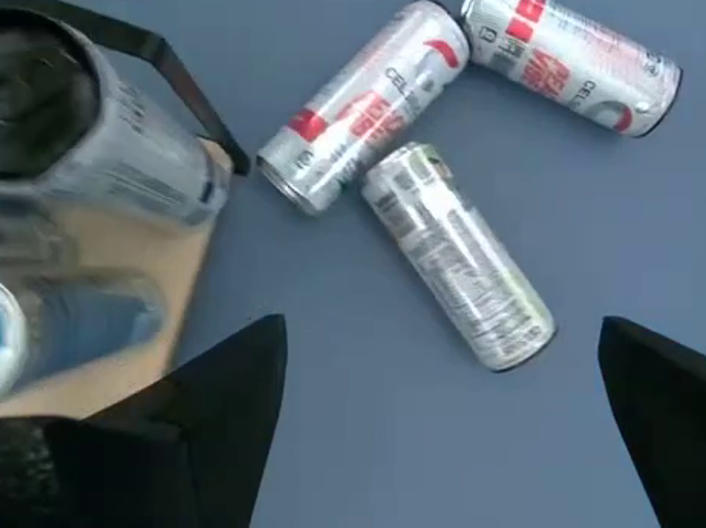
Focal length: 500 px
Q: Suppose the robot is aiming for the can at (334, 138) but is positioned above the silver canned beverage at (542, 45) by mistake. To fix this, should it move left or right?
A: Left
Q: If I nudge the can at (334, 138) horizontally to increase its separation from the gripper, does it move left or right?
A: Left
Q: If pixel rows were numbered from the bottom of the photo upward, which of the silver canned beverage at (542, 45) or the can at (334, 138) would sit on a higher-numbered row?
A: The silver canned beverage
Q: Starting a slow downward pan at the top of the picture, which would a viewer see before the other: the silver canned beverage at (542, 45) or the can at (334, 138)?
A: The silver canned beverage
